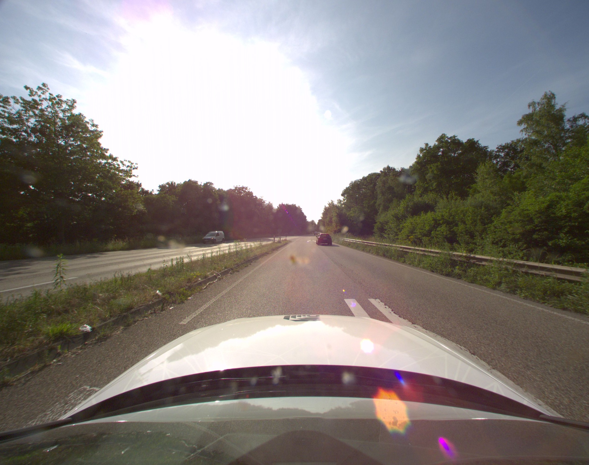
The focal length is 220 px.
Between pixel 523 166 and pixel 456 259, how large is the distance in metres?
27.0

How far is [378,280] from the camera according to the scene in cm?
718

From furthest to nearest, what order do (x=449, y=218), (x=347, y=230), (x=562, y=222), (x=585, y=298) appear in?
(x=347, y=230)
(x=449, y=218)
(x=562, y=222)
(x=585, y=298)

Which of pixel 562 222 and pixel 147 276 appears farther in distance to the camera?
pixel 562 222

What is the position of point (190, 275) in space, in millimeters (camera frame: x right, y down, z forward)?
(-3273, 1327, 6689)

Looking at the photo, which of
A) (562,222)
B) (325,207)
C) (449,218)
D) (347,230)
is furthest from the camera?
(325,207)

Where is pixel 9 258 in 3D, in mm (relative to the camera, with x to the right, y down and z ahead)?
(-17804, 1667, 13582)

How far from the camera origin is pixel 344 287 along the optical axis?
6.25 meters

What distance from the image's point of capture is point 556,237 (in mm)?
10871

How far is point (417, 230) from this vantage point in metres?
23.8

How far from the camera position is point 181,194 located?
41004mm

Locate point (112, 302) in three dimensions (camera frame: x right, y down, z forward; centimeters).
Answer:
(-354, 134, 419)

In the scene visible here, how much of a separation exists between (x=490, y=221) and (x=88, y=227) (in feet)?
132

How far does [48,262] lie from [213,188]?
33686mm

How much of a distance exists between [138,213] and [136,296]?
29.5m

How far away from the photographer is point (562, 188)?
48.2 ft

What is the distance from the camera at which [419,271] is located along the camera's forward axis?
886cm

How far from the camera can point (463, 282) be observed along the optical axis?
6.91m

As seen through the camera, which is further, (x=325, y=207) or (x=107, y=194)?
(x=325, y=207)

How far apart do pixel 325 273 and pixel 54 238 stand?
2772 cm

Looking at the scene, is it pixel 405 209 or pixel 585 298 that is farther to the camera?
pixel 405 209

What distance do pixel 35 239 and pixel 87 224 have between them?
4.03 m

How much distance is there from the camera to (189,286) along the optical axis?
5.83 meters
